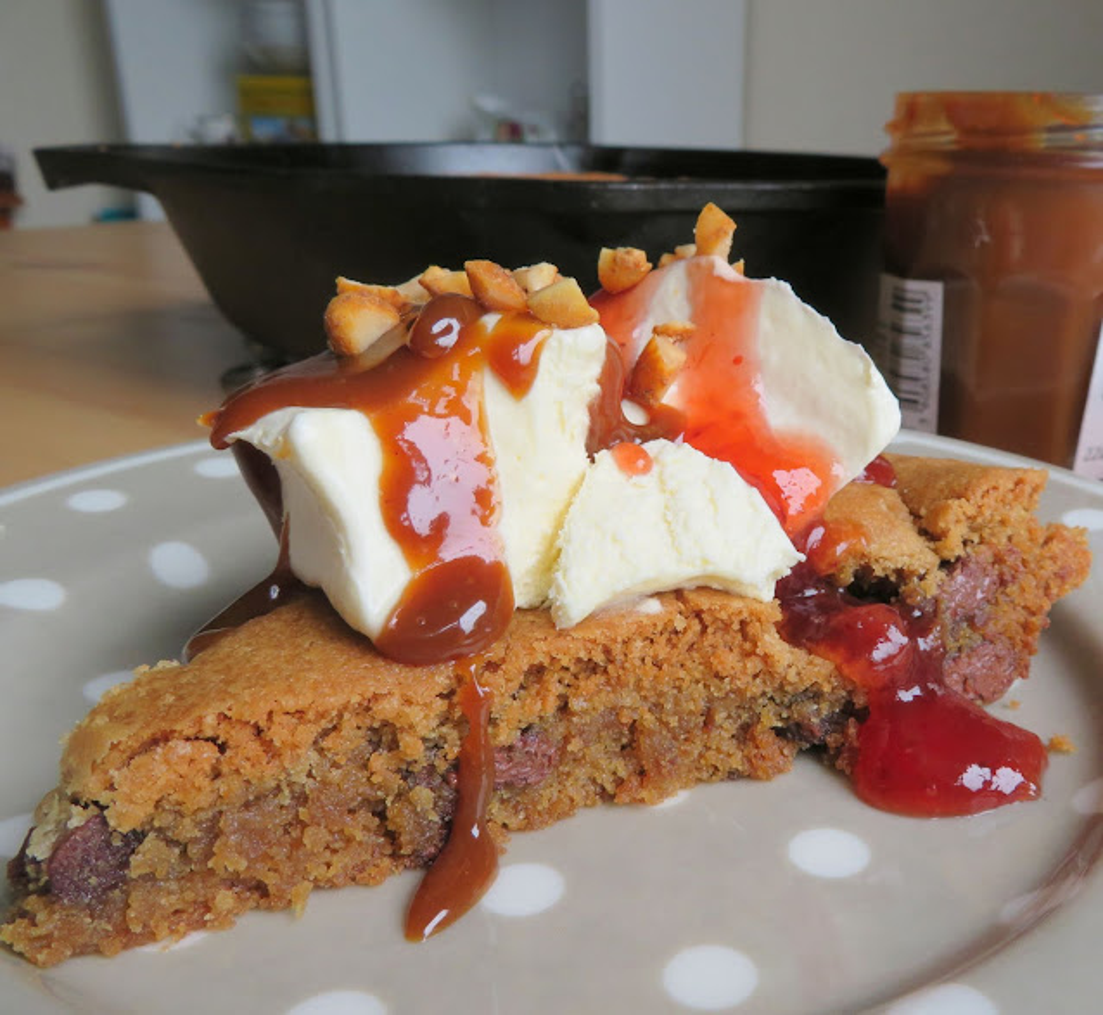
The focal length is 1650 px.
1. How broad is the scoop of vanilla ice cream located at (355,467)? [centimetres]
Something like 4.1 centimetres.
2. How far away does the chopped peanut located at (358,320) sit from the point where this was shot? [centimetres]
Somewhere near 21.5 centimetres.
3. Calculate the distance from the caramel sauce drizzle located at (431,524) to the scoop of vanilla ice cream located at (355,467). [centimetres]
That's roughly 1.2 centimetres.
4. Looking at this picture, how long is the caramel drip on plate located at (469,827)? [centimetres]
I'd say 3.3 centimetres.
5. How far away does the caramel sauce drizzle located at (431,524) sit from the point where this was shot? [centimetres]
Its depth is about 21.0 centimetres.
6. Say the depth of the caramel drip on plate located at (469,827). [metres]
Looks like 0.210 metres.
